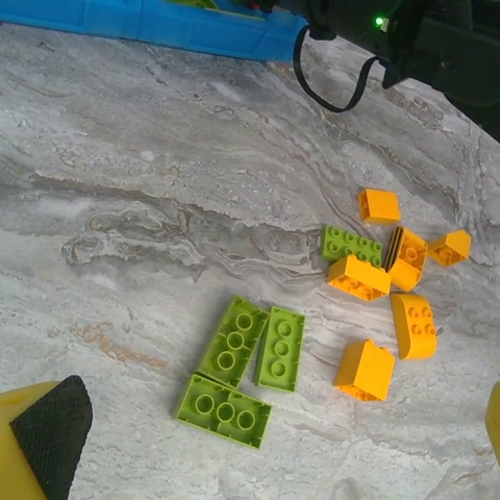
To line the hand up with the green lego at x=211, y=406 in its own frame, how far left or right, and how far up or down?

Left: 49 mm, down: 147 mm

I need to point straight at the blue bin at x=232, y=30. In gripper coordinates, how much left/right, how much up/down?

Left: 46 mm, up: 93 mm

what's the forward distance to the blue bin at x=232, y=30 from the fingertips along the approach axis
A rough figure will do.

350 mm

